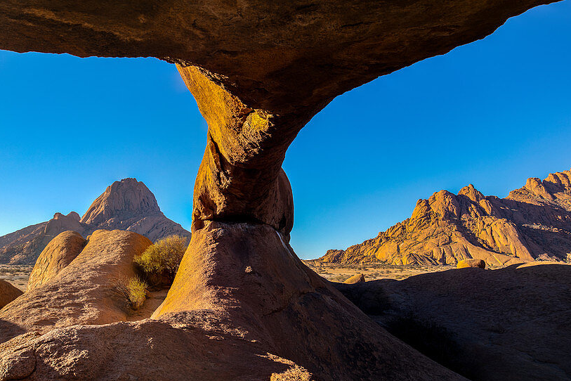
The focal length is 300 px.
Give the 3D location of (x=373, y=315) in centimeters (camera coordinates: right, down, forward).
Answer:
(301, 451, 1115)

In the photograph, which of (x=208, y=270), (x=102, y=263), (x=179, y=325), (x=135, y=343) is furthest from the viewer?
(x=102, y=263)

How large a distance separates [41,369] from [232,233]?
5.78 m

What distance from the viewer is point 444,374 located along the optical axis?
5923mm

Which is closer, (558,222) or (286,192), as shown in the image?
(286,192)

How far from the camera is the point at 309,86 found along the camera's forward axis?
158 inches

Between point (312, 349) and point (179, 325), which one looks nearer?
point (179, 325)

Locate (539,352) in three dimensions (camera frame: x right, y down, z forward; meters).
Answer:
(6.09, 3.99, 8.10)

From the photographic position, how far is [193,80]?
20.1ft

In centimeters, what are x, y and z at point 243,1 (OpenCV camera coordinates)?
(-33, -139, 228)

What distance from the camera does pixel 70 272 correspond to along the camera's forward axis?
32.5 feet

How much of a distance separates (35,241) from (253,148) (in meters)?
60.2

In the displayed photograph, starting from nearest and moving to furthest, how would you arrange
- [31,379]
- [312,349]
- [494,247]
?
[31,379], [312,349], [494,247]

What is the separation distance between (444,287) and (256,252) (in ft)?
27.6

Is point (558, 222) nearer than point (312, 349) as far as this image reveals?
No

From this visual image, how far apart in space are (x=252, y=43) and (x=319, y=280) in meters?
6.91

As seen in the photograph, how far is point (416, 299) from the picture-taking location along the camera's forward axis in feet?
39.3

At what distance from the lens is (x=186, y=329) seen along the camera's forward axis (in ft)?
12.0

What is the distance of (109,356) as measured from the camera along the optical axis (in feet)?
8.44

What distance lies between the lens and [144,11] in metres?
2.23

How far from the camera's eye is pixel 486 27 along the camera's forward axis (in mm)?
2867

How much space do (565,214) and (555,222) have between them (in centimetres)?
396

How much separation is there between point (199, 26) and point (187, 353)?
3.24 meters
